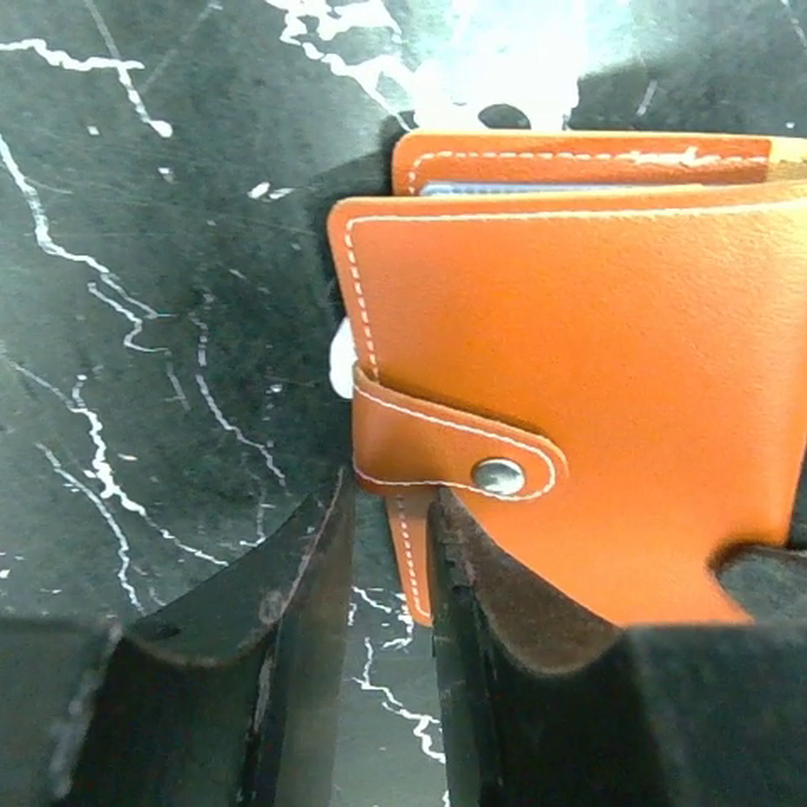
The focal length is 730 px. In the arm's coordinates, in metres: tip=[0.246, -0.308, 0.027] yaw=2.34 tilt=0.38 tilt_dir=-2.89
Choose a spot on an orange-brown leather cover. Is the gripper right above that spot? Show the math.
Orange-brown leather cover: at (596, 327)
Going straight down, the gripper lands at: (385, 497)
Offset right in the picture ~ 0.033 m
Offset up in the picture ~ 0.044 m
Picture right, in the arm's axes = (cos(yaw), sin(yaw)) = (cos(2.34), sin(2.34)) = (-0.696, 0.718)
Picture up, in the arm's axes = (-sin(yaw), cos(yaw)) = (-0.718, -0.696)
Move = offset right * picture right + offset up * picture up = 0.033 * (-0.696, 0.718) + 0.044 * (-0.718, -0.696) = (-0.055, -0.007) m
New position = tip + move = (0.246, -0.308) + (-0.055, -0.007) = (0.191, -0.315) m
Distance to move = sqrt((-0.055)**2 + (-0.007)**2) = 0.055 m
Lined up (within 0.02 m)? 0.055 >= 0.02, so no
